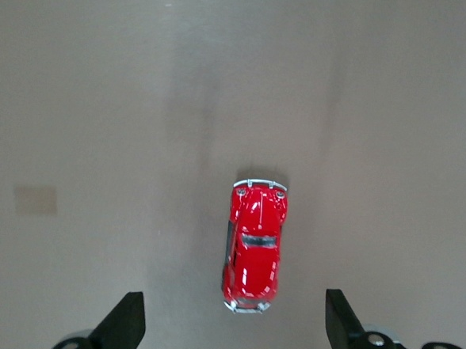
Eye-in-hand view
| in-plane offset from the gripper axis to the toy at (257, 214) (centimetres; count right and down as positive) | (+1.2, -3.1) |
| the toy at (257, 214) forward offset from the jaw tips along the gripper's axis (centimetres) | 6.9 |
